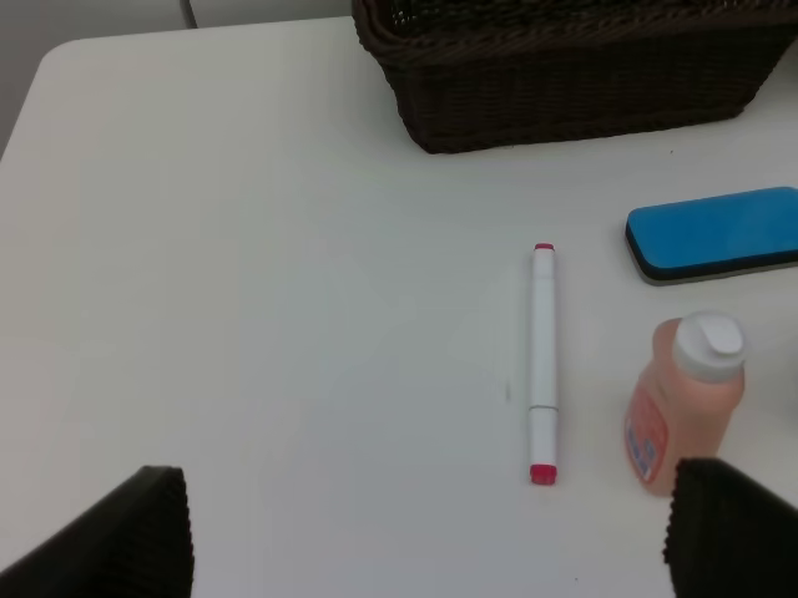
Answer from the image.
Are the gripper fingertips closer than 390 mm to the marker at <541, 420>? Yes.
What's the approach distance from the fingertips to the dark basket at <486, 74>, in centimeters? 37.2
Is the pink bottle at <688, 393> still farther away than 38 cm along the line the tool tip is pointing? No.
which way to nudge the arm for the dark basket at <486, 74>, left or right right
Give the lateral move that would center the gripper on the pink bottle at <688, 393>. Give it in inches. right by 4.4
